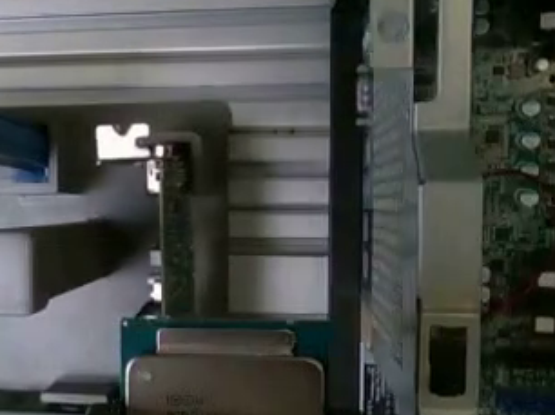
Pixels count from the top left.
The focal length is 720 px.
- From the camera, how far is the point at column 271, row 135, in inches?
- Roughly 14.7 in from the viewpoint.
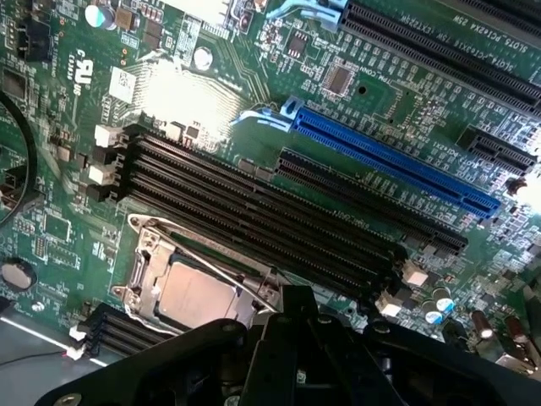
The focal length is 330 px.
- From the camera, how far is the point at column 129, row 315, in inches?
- Roughly 8.2 in from the viewpoint.
